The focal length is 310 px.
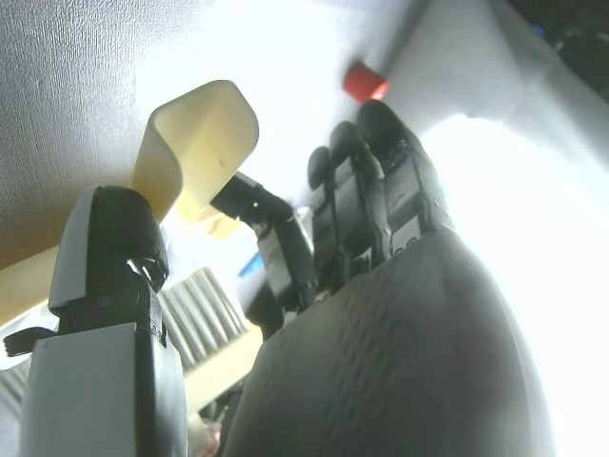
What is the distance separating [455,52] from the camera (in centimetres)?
29.5

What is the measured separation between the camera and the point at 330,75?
10.14 inches

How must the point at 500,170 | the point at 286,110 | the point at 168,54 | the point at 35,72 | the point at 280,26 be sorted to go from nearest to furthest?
the point at 35,72 → the point at 168,54 → the point at 280,26 → the point at 286,110 → the point at 500,170

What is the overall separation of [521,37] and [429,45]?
0.271 ft

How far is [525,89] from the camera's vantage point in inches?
10.90

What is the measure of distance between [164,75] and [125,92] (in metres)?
0.02

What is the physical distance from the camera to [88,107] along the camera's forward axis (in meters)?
0.12

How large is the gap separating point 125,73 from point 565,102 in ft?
1.11

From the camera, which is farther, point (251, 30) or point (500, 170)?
point (500, 170)

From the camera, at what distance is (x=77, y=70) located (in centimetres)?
11.2

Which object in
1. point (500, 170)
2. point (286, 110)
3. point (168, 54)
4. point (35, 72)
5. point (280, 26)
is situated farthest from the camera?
point (500, 170)

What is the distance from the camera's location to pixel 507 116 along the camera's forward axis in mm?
290

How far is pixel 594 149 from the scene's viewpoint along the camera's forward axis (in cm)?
27.3

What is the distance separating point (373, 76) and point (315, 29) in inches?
3.60

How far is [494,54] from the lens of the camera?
28.1 cm

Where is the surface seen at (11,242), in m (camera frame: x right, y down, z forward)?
(-0.143, 0.000, 0.139)

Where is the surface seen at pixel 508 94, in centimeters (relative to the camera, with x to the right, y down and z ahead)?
(16.6, -13.5, 28.3)

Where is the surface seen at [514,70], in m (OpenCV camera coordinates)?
(0.168, -0.154, 0.277)

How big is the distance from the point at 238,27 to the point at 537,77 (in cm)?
26.5

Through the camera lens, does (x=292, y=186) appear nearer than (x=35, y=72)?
No

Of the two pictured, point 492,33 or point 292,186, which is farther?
point 292,186

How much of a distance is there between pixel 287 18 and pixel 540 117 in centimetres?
23.9

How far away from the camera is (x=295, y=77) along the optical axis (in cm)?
22.2
